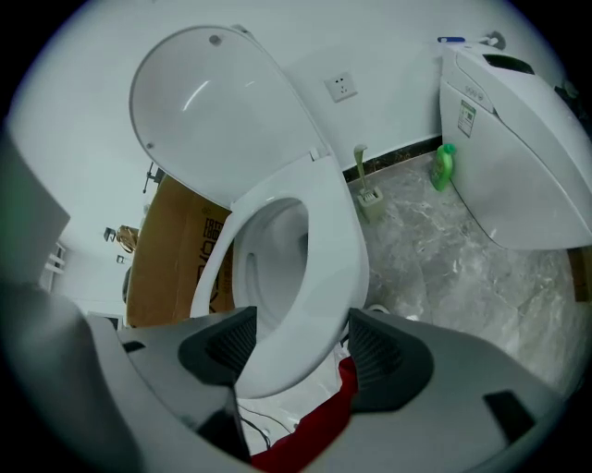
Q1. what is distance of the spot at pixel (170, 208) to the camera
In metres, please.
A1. approx. 0.347 m

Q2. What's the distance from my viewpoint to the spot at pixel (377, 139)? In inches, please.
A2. approx. 18.6 in

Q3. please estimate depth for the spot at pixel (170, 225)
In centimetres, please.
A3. approx. 33.9 cm

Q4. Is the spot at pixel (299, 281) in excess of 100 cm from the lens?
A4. no

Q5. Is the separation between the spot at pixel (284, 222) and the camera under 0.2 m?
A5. no

